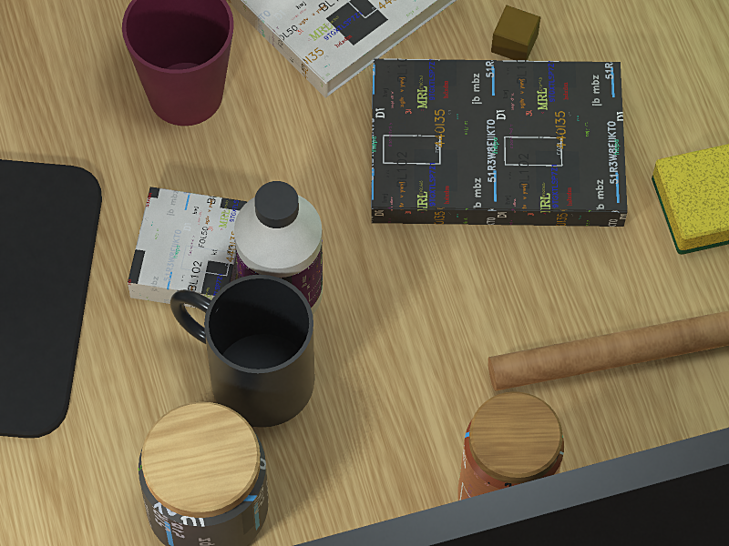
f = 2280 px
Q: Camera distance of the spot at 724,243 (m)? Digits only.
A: 1.70
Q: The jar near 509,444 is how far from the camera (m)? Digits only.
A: 1.50
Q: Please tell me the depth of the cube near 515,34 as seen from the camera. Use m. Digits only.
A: 1.75
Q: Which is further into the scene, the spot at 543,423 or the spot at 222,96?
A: spot at 222,96
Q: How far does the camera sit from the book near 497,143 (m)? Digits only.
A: 1.71
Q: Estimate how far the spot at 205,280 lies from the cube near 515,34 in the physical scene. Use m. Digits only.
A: 0.31
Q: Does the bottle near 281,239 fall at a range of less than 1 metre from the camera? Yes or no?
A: no
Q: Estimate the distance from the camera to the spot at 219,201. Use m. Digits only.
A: 1.68
